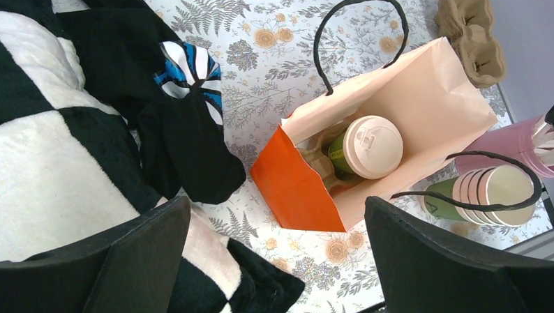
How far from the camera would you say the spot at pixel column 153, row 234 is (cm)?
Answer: 10.5 centimeters
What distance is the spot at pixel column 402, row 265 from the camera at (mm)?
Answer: 103 millimeters
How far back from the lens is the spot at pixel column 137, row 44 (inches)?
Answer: 16.3 inches
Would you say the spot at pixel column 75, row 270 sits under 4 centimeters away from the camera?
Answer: No
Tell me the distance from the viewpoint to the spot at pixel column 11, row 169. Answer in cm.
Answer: 27.8 centimeters
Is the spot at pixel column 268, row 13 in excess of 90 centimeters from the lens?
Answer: No
